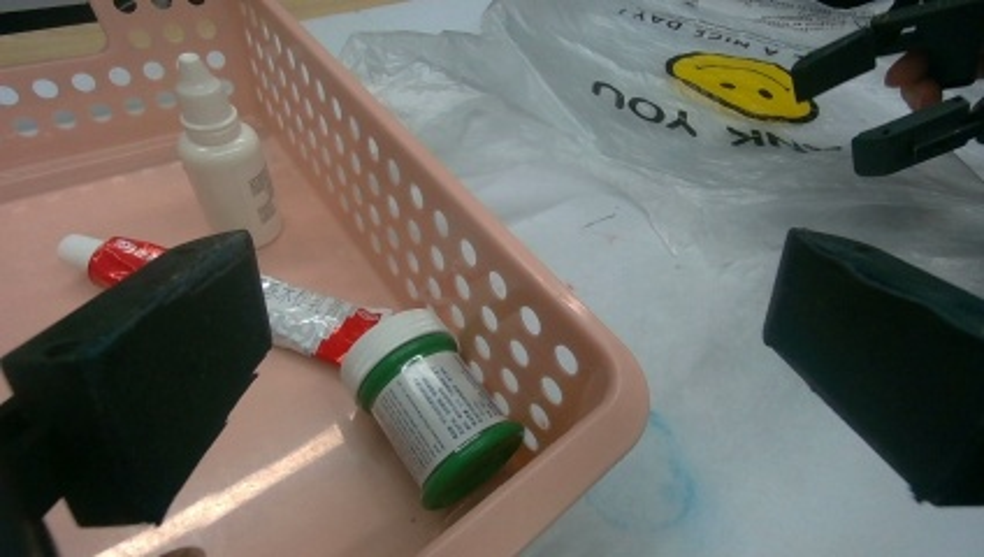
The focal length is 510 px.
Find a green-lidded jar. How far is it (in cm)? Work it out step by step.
Location: (453, 435)
Endpoints: (388, 435), (467, 374)
Apparent span = sqrt((467 - 388)**2 + (435 - 374)**2) = 100 px
Physical span ~ 3.1 cm
Distance from the camera = focal length * physical span / apparent span = 510 * 3.1 / 100 = 15.8 cm
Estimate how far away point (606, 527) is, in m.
0.17
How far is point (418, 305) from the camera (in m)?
0.20
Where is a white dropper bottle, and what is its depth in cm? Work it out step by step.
Location: (219, 149)
Endpoints: (180, 57), (261, 245)
Apparent span = sqrt((261 - 180)**2 + (245 - 57)**2) = 205 px
Physical span ~ 8.2 cm
Distance from the camera = focal length * physical span / apparent span = 510 * 8.2 / 205 = 20.4 cm
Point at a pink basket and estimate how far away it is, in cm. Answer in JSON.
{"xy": [298, 488], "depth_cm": 16.9}
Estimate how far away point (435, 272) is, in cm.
17.8
